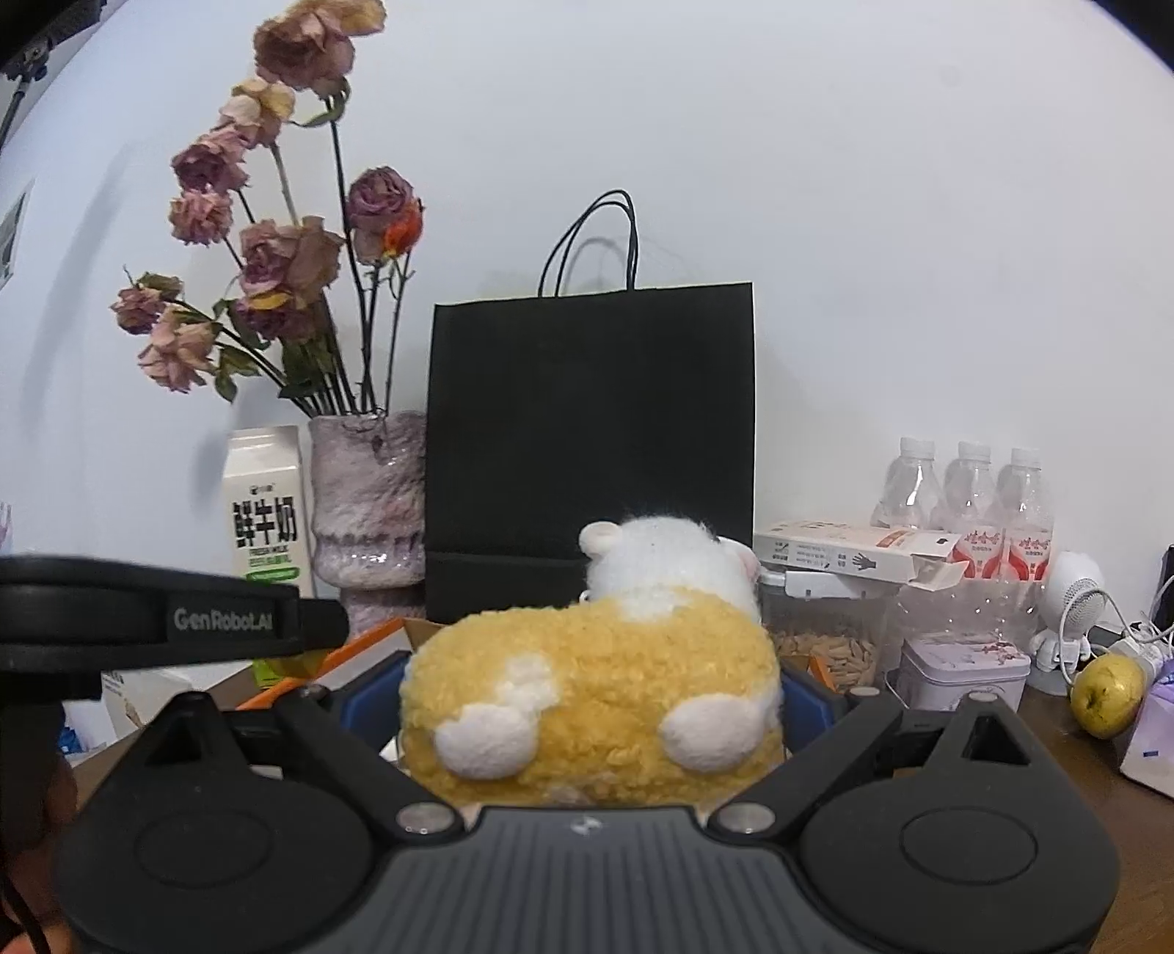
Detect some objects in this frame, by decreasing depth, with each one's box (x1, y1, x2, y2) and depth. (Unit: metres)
1. clear plastic bottle: [871, 437, 941, 529], 0.414 m
2. flower vase: [310, 412, 426, 635], 0.414 m
3. milk carton: [223, 426, 315, 597], 0.410 m
4. clear plastic bottle: [933, 442, 1005, 579], 0.409 m
5. black paper bag: [426, 284, 754, 622], 0.390 m
6. clear plastic bottle: [996, 448, 1054, 581], 0.382 m
7. clear plastic food container: [759, 568, 899, 691], 0.375 m
8. dried rose: [169, 189, 233, 246], 0.340 m
9. dried rose: [231, 297, 318, 343], 0.336 m
10. dried rose: [138, 305, 216, 393], 0.326 m
11. dried rose: [241, 216, 345, 307], 0.315 m
12. dried rose: [347, 167, 415, 264], 0.306 m
13. dried rose: [383, 200, 423, 258], 0.273 m
14. dried rose: [172, 125, 248, 194], 0.258 m

